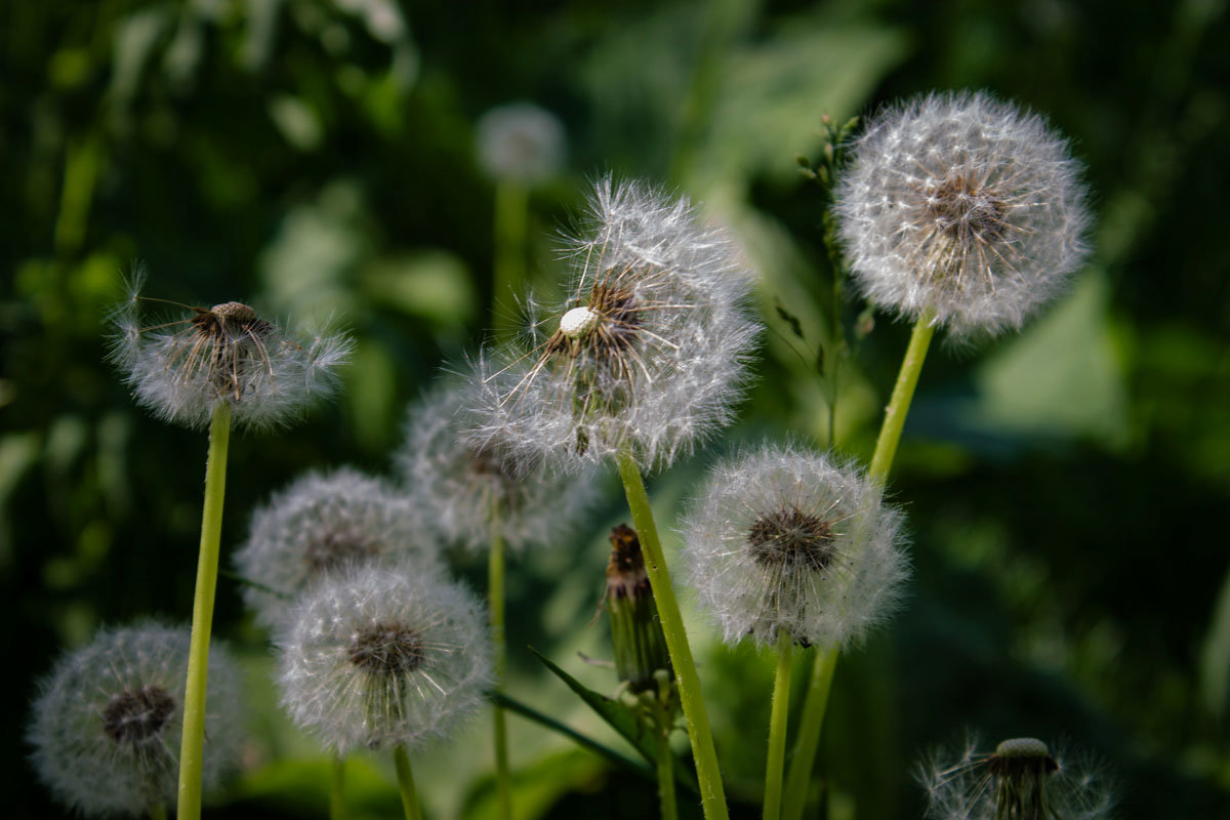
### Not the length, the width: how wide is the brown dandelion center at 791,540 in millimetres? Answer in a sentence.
The brown dandelion center at 791,540 is approximately 13 millimetres in width.

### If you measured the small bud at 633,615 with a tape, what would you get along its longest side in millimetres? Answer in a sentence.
Measured along its longest side, the small bud at 633,615 is about 28 millimetres.

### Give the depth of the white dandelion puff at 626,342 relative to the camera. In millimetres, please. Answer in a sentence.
The distance from the camera to the white dandelion puff at 626,342 comes out to 237 millimetres.

